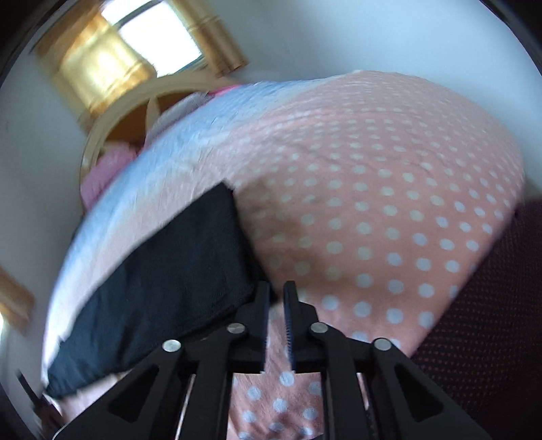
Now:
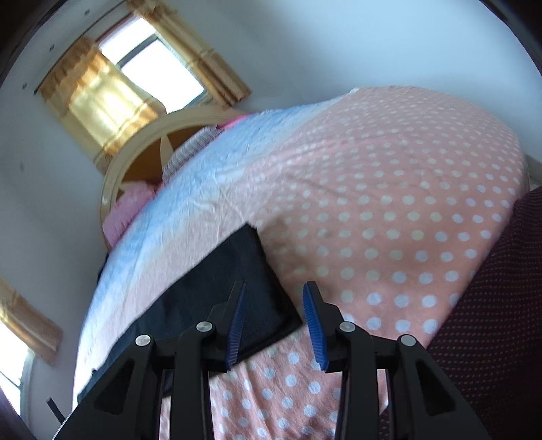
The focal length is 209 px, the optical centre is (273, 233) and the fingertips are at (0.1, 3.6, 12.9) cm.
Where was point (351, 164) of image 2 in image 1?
[347, 134]
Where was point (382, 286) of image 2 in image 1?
[375, 267]
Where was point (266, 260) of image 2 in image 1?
[240, 223]
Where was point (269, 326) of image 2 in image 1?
[234, 297]
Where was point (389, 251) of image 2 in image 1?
[385, 228]
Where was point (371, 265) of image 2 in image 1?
[363, 241]
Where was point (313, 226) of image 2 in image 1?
[299, 191]
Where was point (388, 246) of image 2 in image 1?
[384, 223]
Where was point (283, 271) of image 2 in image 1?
[258, 238]
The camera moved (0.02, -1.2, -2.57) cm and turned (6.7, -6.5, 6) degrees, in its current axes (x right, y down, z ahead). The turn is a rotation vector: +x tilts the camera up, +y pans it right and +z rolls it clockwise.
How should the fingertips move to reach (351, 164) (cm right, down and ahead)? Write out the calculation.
Same point in image 1: (347, 134)
Lens distortion: too large to triangulate
Estimated depth ≈ 22.7 cm
Right of the camera ≈ 9.3 cm
Down from the camera ≈ -8.2 cm
From the fingertips = (right, down, depth) − fingertips = (9.3, -8.2, 22.7) − (0.1, 3.6, 12.9) = (9.2, -11.8, 9.8) cm
If I closed now, would that point be between the fingertips? no
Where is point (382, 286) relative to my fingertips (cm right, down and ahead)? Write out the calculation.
Same point in image 1: (375, 267)
Lens distortion: too large to triangulate
Estimated depth ≈ 13.7 cm
Right of the camera ≈ 8.1 cm
Down from the camera ≈ 4.0 cm
From the fingertips = (right, down, depth) − fingertips = (8.1, 4.0, 13.7) − (0.1, 3.6, 12.9) = (8.0, 0.4, 0.8) cm
If I closed now, would that point be between the fingertips? no
